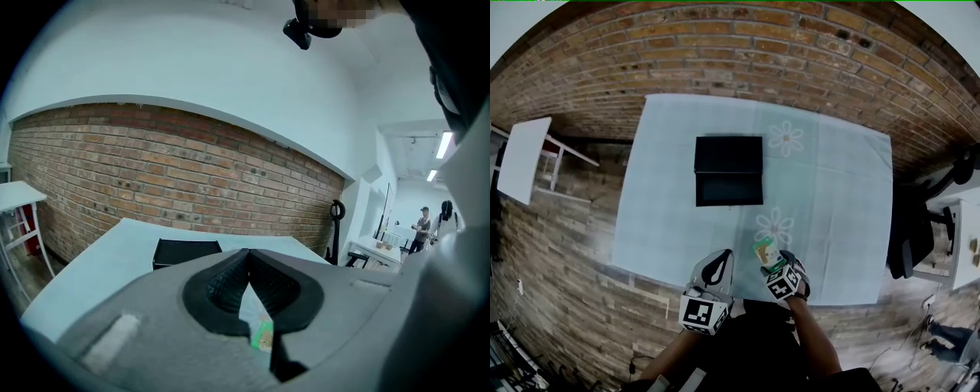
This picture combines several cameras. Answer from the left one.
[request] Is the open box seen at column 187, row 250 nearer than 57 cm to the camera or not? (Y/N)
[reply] Y
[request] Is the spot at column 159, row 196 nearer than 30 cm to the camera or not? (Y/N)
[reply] N
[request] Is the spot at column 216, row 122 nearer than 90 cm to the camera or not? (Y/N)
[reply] Y
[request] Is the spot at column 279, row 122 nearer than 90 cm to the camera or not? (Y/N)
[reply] Y
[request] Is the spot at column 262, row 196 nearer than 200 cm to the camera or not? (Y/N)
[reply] Y
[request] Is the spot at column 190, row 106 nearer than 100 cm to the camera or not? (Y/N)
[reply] Y
